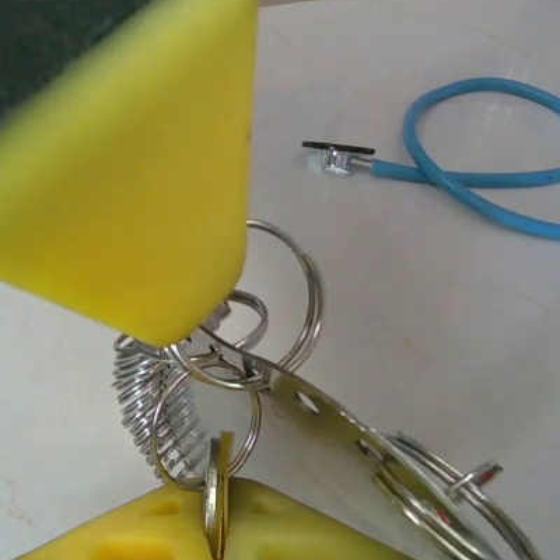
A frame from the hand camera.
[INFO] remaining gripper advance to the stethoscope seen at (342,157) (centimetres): 28.3
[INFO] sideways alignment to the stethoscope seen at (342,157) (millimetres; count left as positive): -78
